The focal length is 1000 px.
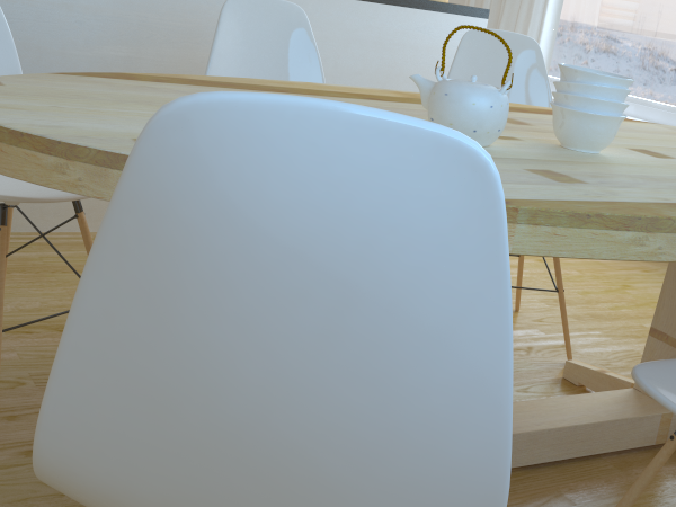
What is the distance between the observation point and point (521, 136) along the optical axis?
2.02m

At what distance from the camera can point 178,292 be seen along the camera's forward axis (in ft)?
2.56

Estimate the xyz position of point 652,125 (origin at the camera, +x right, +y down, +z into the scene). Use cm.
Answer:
(85, -34, 267)

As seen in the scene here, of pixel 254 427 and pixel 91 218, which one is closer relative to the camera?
pixel 254 427

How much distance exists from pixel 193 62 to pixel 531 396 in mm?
1650

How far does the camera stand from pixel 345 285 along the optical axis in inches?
30.0

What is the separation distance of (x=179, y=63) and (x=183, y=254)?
277 centimetres

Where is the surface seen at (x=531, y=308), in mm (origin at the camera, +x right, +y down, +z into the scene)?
(653, 183, 3392)

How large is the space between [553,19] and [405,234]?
181 inches

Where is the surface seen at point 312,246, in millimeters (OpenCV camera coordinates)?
(-19, -6, 747)

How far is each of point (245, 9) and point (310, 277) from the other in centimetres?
210

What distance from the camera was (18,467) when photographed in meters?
1.92

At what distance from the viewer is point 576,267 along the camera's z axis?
4.02 m

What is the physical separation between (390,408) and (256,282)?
162 mm

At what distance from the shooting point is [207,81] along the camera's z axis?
211 centimetres

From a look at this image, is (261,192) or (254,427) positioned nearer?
(261,192)

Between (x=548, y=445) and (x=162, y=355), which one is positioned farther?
(x=548, y=445)

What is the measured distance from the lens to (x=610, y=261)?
4.20 metres

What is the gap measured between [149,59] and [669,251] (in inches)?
91.0

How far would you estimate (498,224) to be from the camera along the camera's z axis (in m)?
0.75

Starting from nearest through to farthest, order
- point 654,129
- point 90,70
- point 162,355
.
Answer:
point 162,355 → point 654,129 → point 90,70

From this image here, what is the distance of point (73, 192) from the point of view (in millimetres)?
1301

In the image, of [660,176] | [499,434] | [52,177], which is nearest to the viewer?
[499,434]
